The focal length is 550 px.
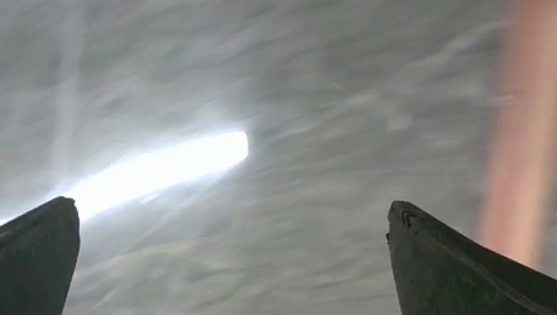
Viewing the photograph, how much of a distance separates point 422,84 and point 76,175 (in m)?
0.177

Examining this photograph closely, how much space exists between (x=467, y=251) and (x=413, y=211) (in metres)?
0.027

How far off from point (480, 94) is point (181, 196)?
0.152 m

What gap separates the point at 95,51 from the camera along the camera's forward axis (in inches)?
9.81

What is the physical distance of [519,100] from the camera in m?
0.249

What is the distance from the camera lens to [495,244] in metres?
0.282

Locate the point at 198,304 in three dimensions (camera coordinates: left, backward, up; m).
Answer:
(0.045, -0.311, -0.083)

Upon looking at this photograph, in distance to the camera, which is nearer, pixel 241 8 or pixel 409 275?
pixel 409 275

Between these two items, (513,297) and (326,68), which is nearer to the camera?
(513,297)

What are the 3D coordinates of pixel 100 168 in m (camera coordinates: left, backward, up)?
(0.091, -0.276, -0.006)

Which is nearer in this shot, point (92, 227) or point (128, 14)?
point (128, 14)

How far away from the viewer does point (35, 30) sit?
0.246 metres

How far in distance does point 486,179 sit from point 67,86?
0.675 ft

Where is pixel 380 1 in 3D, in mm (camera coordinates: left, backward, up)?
(-43, -233, 66)

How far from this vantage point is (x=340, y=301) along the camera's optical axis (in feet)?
0.996

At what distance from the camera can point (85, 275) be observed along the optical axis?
30.6 centimetres

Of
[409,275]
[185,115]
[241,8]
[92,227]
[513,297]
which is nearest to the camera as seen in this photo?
[513,297]

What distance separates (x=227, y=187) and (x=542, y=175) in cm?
15.1

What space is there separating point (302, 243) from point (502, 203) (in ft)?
0.329

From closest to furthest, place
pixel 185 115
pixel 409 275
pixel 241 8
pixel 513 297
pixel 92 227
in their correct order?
pixel 513 297 < pixel 409 275 < pixel 241 8 < pixel 185 115 < pixel 92 227

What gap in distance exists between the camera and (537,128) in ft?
0.835

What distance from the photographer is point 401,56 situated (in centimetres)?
24.3

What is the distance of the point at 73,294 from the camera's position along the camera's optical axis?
31.3cm
